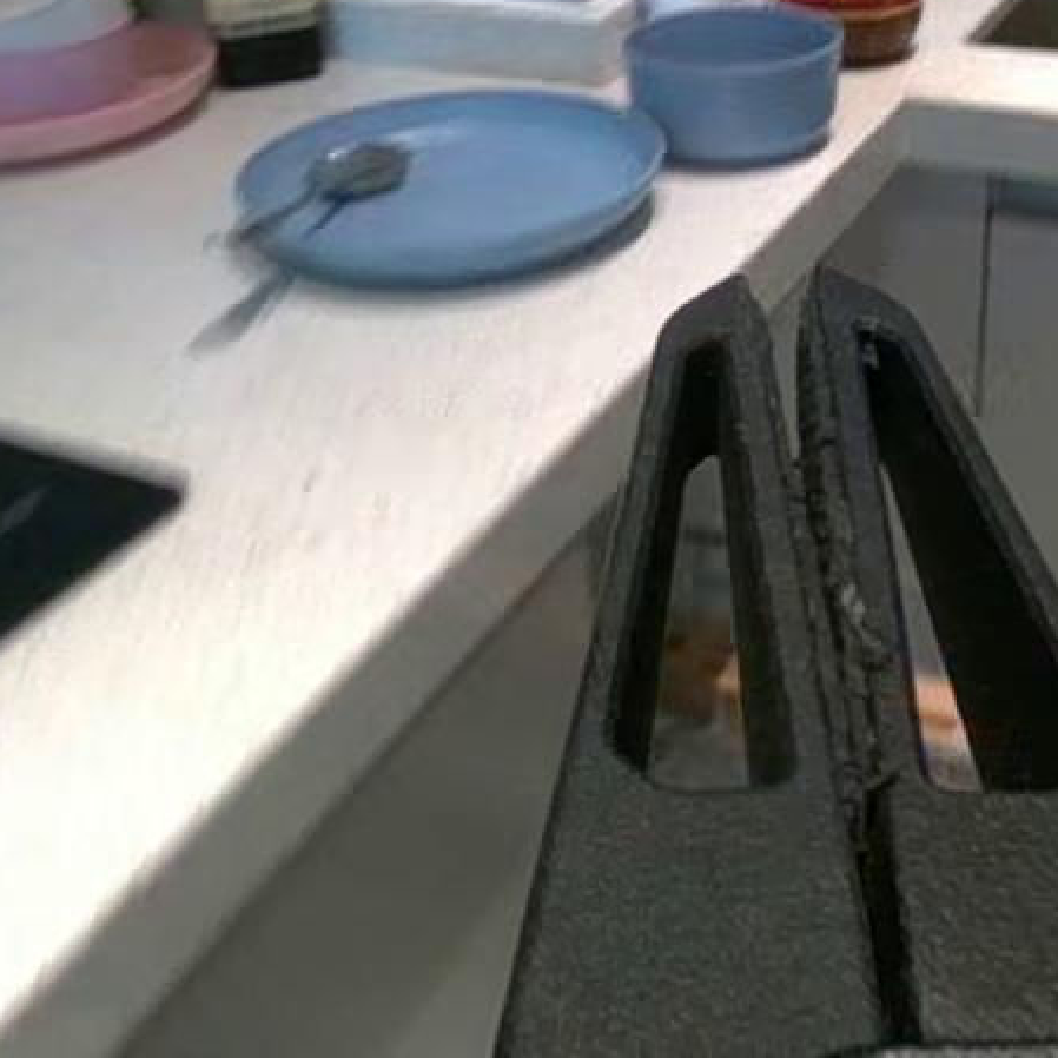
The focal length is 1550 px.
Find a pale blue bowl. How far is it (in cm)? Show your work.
Location: (743, 81)
Opposite edges: (632, 87), (835, 87)
Apparent span = 835 − 632 = 203 px
True span ≈ 10.2 cm
Distance = focal length × true span ÷ apparent span = 1550 × 10.2 ÷ 203 = 77.9 cm
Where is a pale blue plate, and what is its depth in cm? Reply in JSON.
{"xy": [533, 163], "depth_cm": 77.5}
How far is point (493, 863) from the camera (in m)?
0.613
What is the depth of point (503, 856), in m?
0.614
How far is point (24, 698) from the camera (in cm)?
43.4
